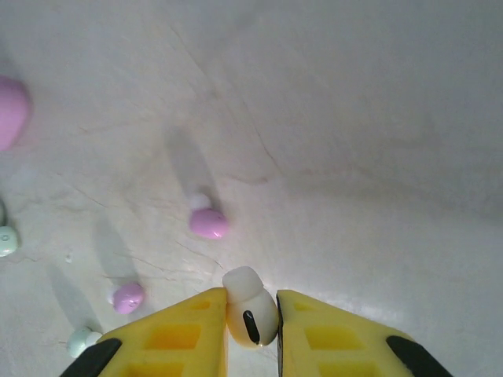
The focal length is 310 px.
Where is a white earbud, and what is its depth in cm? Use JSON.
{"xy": [250, 312], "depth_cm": 8.3}
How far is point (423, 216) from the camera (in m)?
0.139
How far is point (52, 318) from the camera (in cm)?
23.7
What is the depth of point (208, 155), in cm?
17.4
